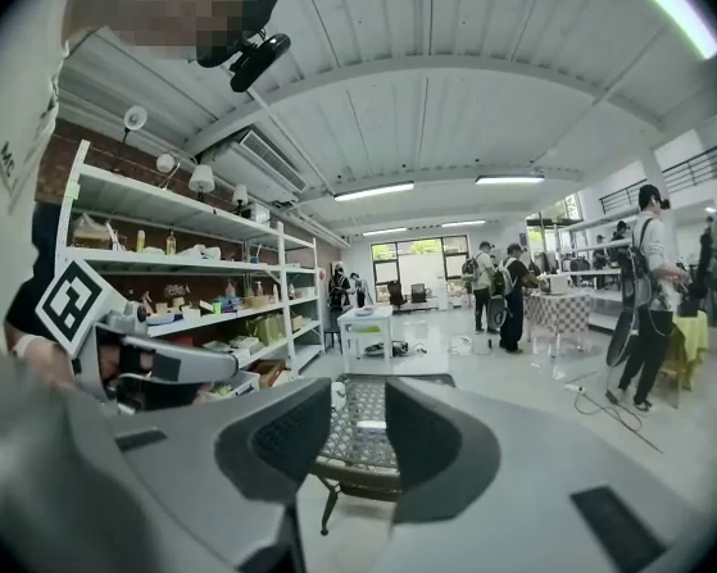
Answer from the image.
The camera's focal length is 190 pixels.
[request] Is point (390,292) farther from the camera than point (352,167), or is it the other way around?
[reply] point (390,292)
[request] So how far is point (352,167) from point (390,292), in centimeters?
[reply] 401
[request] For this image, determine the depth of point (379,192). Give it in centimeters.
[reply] 272
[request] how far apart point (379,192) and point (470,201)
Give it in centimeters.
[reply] 273
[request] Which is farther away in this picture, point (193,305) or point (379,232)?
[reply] point (379,232)
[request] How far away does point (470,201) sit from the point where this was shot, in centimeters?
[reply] 401
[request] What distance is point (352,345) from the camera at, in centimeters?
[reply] 356
